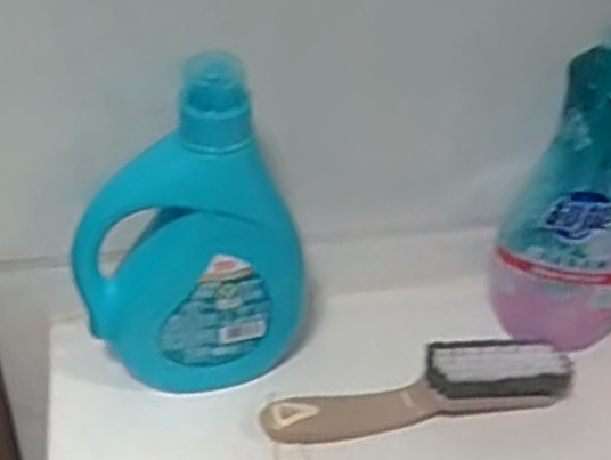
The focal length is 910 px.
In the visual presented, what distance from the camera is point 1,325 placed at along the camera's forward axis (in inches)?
26.89

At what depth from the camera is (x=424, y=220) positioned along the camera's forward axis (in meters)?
0.724

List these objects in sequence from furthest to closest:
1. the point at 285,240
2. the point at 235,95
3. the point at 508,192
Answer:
the point at 508,192 → the point at 285,240 → the point at 235,95

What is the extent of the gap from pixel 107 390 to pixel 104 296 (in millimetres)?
82

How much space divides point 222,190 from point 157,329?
0.361 feet

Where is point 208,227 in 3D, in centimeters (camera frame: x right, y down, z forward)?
(-6.0, -0.1, 56.2)

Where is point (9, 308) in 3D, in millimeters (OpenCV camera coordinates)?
(-225, 60, 681)

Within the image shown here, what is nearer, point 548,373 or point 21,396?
point 548,373

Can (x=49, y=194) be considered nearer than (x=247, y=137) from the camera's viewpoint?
No

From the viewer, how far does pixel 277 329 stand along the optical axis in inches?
24.85

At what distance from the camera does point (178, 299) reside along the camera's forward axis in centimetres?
58.4

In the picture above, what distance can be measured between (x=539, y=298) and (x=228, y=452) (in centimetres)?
25.3

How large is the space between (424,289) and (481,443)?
0.500 feet

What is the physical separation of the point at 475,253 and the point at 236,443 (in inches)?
10.33

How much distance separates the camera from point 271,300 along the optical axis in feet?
2.007

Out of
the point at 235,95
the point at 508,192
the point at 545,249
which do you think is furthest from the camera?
the point at 508,192

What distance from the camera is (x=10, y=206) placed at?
0.655m

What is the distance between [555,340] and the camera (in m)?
0.687

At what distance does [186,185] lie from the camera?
54.9cm

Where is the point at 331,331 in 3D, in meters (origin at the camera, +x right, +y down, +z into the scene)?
(0.020, 0.078, 0.698)

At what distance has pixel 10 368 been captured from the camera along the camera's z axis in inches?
27.38

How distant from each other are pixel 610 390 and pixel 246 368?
0.916 feet

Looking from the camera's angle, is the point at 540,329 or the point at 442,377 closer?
the point at 442,377
